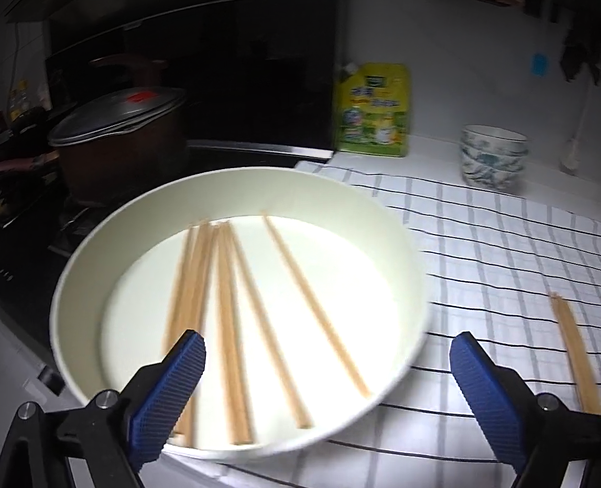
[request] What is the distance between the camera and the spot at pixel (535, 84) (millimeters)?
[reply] It's about 412 millimetres away.
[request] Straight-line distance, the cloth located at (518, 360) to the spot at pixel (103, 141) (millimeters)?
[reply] Roughly 461 millimetres.
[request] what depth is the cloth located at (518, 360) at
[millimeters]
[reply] 227 millimetres or so.
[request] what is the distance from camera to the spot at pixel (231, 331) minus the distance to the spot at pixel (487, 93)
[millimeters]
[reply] Just about -227 millimetres.
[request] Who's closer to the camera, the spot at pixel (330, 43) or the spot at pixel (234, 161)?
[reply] The spot at pixel (330, 43) is closest.
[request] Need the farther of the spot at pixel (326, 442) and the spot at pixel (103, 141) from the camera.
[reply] I'd go with the spot at pixel (103, 141).
